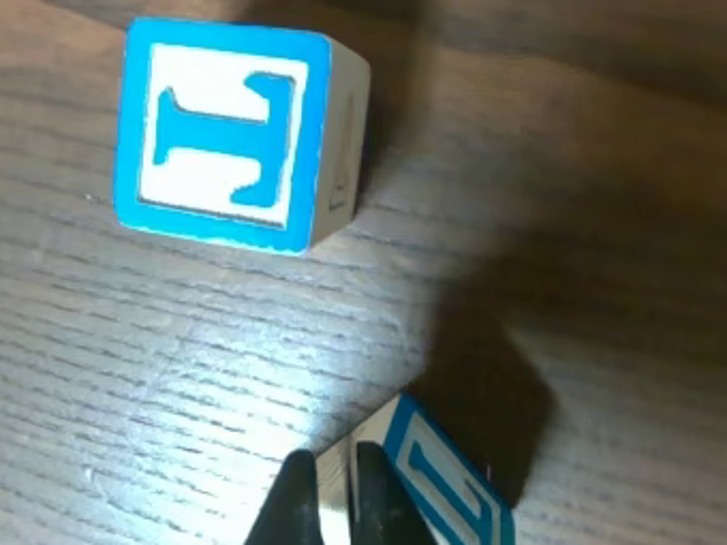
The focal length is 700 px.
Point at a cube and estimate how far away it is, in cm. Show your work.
Pixel: (244, 95)
Edge pixels: (228, 244), (252, 25)
Size in the image = √((252 - 228)² + (244 - 25)²) = 220 px
Physical size ≈ 3.0 cm
Depth = focal length · physical size / size in the image = 700 · 3.0 / 220 = 9.5 cm
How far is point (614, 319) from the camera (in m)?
0.116
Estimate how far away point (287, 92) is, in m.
0.093
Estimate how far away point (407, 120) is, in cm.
12.0
